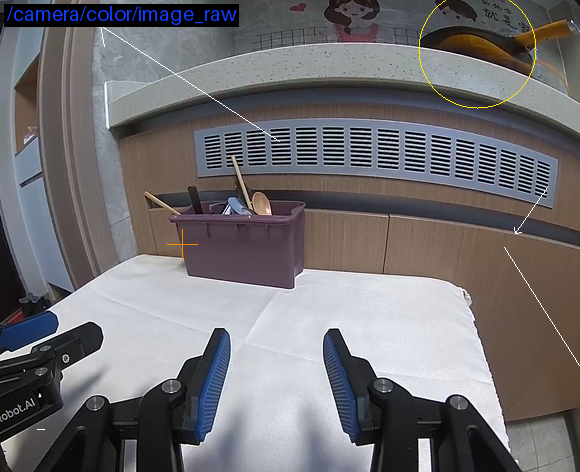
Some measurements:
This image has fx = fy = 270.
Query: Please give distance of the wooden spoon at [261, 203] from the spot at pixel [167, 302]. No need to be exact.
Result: 20 centimeters
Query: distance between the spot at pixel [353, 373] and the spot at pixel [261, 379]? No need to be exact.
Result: 16 centimeters
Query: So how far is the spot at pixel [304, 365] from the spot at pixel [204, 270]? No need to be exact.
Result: 23 centimeters
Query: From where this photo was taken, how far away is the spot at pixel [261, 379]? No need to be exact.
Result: 21 centimeters
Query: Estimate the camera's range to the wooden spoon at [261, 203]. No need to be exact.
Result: 39 centimeters
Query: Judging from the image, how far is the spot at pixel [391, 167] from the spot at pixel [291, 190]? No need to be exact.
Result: 15 centimeters
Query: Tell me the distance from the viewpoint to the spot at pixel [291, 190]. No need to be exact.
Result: 39 centimeters
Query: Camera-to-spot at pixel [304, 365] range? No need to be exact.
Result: 23 centimeters
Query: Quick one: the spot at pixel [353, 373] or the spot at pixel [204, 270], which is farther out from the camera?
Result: the spot at pixel [204, 270]
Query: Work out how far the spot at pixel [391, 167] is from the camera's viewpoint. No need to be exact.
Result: 33 centimeters
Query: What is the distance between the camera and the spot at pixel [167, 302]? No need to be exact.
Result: 33 centimeters
